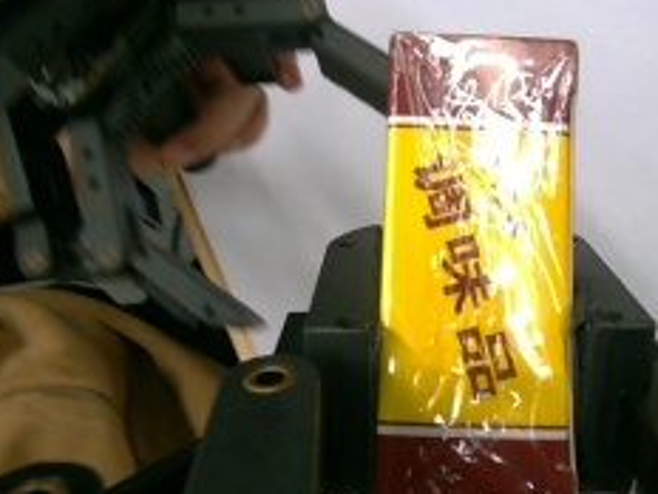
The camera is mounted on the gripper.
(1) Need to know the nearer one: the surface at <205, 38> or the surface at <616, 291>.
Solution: surface at <616, 291>
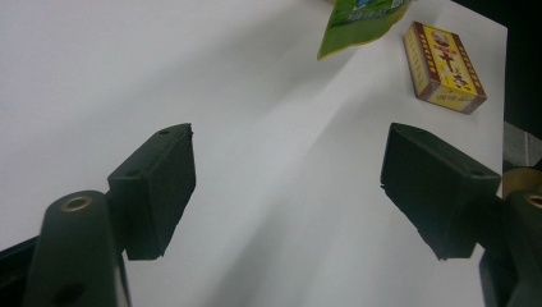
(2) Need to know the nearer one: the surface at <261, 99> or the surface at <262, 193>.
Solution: surface at <262, 193>
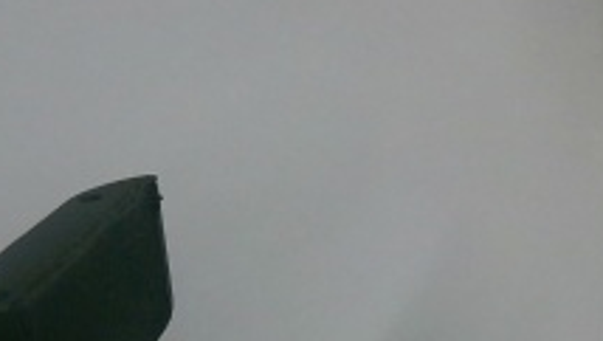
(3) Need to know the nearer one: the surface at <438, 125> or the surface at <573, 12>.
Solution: surface at <438, 125>
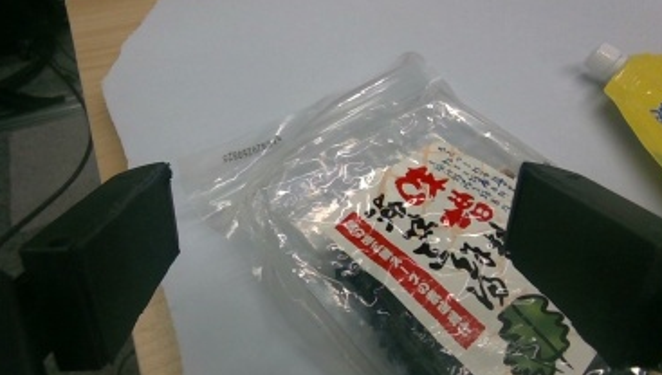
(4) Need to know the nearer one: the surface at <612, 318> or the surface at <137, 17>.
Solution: surface at <612, 318>
